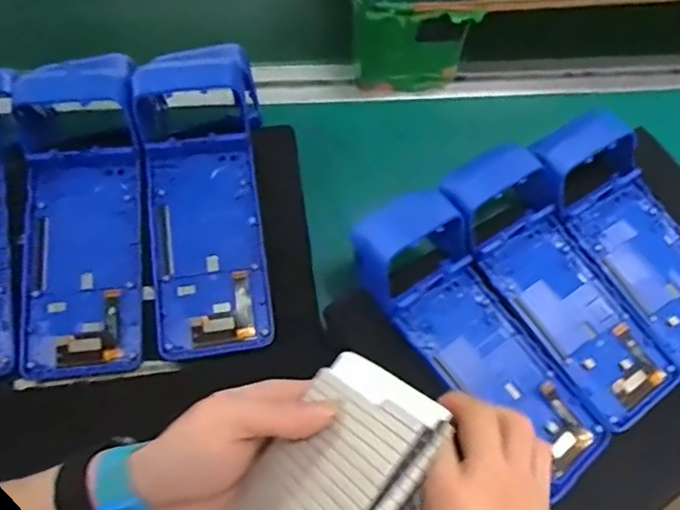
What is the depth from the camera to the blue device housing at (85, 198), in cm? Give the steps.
Edges: (72, 59), (81, 378)
True size parallel to the image plane ≈ 23.1 cm
Size in pixels = √((81 - 72)² + (378 - 59)²) = 319 px
Focal length ≈ 600 px
Distance from the camera = focal length × true size / size in pixels = 600 × 23.1 / 319 = 43.4 cm
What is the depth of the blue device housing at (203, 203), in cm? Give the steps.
Edges: (189, 50), (221, 354)
True size parallel to the image plane ≈ 23.0 cm
Size in pixels = √((221 - 189)² + (354 - 50)²) = 306 px
Distance from the camera = focal length × true size / size in pixels = 600 × 23.0 / 306 = 45.1 cm
